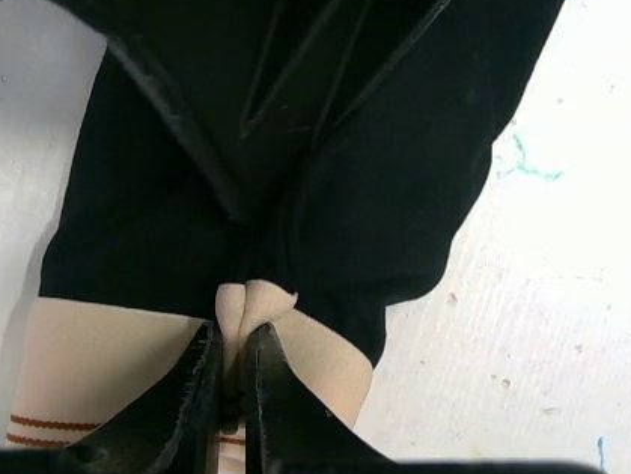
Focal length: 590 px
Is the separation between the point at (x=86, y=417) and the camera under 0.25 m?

Yes

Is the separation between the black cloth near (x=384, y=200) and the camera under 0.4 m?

Yes

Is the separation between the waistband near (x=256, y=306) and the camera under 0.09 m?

No

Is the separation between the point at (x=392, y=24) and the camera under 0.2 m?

Yes

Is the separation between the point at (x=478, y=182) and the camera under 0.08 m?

No

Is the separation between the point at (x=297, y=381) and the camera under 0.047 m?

No

